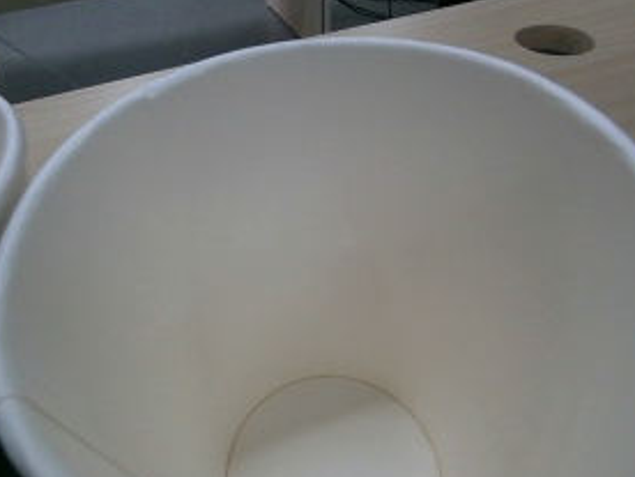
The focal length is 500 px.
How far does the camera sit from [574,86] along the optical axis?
311mm

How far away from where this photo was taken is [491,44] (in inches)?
13.86

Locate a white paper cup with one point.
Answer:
(339,300)

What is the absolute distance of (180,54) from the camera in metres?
1.803

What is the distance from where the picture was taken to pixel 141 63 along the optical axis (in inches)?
68.72

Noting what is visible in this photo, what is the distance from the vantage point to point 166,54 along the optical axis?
5.919ft

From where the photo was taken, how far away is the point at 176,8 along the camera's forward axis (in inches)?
83.06

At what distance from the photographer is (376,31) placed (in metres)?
0.371

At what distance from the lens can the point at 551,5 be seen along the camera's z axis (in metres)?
0.402
